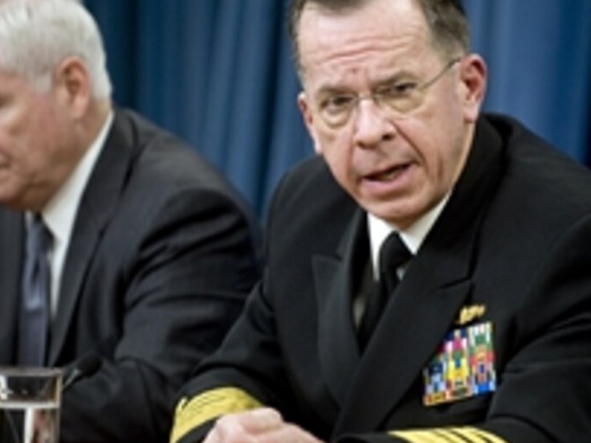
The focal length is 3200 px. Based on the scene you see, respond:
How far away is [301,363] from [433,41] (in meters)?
0.59

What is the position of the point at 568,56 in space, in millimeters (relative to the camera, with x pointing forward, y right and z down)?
(6701, 570, -344)

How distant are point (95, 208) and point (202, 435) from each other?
2003 mm

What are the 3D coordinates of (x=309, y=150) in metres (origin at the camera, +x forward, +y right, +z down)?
(7.68, 0.03, -0.17)

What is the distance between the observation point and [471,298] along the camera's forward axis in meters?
4.75

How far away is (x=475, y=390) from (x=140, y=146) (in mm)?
2333

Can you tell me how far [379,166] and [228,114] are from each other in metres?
3.04

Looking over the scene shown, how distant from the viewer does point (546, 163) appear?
16.5ft

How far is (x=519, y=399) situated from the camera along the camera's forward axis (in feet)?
14.5

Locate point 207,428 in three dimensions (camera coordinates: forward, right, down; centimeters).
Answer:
(474, -13, 31)

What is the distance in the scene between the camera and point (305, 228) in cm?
549

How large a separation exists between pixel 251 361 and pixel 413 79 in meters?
0.67

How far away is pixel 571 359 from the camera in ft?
14.7

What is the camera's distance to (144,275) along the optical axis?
6386mm

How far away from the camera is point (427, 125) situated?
16.1 feet

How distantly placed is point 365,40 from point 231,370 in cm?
71

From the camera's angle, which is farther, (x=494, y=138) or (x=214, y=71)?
(x=214, y=71)

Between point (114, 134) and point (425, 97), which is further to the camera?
point (114, 134)

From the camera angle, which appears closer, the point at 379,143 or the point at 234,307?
the point at 379,143

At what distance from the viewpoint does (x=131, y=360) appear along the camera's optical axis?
19.8ft

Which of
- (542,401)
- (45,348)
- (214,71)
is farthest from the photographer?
(214,71)

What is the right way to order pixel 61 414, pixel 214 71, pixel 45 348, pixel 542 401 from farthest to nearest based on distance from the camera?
pixel 214 71
pixel 45 348
pixel 61 414
pixel 542 401

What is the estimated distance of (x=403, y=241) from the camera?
4.98 metres
